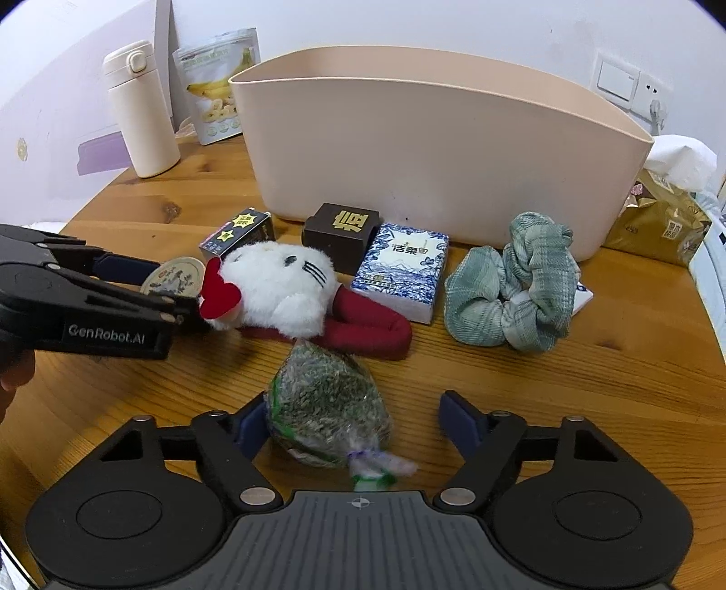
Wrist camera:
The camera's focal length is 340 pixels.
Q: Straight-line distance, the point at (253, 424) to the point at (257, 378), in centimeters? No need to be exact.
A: Approximately 6 cm.
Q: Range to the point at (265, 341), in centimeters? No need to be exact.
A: Approximately 19 cm.
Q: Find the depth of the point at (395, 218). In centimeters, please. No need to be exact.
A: Approximately 22 cm.
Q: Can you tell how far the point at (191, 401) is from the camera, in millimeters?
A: Approximately 164 mm.
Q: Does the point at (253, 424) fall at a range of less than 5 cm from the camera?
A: Nope.
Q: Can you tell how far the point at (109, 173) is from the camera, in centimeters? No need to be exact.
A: Approximately 60 cm.
